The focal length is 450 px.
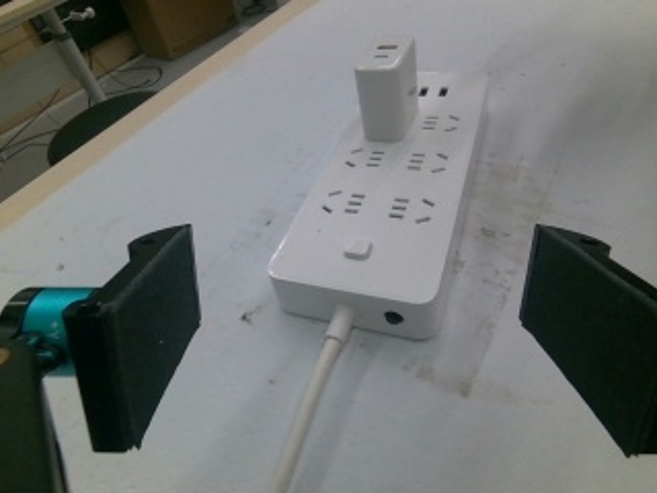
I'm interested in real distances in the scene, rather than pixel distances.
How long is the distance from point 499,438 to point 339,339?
78 mm

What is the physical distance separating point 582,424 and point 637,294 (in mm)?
133

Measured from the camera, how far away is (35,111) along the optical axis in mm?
2162

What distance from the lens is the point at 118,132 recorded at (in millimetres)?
445

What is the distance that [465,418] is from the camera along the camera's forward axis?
189 millimetres

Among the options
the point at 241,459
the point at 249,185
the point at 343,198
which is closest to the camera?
the point at 241,459

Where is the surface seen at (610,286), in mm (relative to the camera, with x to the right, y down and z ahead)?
(50, 7, 80)

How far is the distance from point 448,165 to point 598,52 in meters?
0.230

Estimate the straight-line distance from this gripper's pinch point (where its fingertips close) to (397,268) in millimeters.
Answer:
103

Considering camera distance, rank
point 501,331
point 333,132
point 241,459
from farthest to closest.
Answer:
point 333,132 → point 501,331 → point 241,459

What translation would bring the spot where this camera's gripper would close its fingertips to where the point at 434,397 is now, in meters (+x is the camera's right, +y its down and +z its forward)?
(0.039, 0.059, 0.084)

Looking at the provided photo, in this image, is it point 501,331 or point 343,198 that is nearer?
point 501,331

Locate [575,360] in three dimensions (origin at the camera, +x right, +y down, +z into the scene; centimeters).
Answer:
(4.9, 2.3, 8.9)

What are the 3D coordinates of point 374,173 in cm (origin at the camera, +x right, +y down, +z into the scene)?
(2.7, -4.4, 26.8)

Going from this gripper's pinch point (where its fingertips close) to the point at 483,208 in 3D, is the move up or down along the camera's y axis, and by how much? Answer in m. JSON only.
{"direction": "up", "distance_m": 0.031}

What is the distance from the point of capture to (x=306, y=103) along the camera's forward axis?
408 millimetres

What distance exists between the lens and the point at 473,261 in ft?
0.809

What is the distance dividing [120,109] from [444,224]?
3.413ft

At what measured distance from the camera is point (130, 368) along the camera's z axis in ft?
0.239

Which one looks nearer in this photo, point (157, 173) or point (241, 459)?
point (241, 459)

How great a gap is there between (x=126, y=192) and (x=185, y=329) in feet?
0.984

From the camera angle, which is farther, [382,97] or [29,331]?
[382,97]

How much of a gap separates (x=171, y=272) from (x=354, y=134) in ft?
0.757

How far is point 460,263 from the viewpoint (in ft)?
0.809

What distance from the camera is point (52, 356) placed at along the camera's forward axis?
7.4cm

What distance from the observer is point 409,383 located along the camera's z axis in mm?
204

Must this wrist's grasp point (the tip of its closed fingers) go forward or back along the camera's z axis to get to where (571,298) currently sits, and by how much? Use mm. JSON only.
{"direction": "back", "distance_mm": 23}
